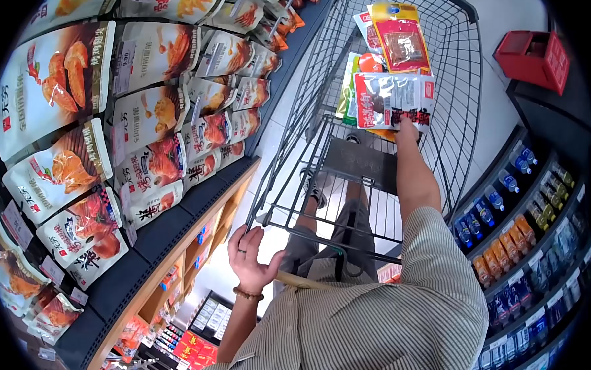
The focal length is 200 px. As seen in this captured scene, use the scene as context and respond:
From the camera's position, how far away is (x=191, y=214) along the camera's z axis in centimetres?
80.7

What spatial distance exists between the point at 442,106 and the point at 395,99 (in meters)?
0.17

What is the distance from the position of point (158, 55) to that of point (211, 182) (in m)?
0.76

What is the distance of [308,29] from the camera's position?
0.84 meters

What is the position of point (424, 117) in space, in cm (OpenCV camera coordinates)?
(46.5, -24.5, 59.8)

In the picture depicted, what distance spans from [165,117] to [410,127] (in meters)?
0.70

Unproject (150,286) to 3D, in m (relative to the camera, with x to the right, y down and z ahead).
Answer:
(-0.535, 0.370, 0.537)

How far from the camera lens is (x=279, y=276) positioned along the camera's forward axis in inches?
16.01

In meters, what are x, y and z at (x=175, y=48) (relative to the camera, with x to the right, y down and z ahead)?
(-0.287, -0.333, 0.343)

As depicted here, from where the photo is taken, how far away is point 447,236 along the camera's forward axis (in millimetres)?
240

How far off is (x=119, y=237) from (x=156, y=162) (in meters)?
0.28

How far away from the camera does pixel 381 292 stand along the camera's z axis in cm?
22.7

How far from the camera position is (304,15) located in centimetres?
79.1

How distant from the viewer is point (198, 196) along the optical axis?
35.18 inches

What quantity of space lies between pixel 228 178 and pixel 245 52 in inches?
26.85

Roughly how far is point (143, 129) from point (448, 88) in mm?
892

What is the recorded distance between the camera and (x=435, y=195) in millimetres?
340

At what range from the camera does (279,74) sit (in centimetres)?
98.9
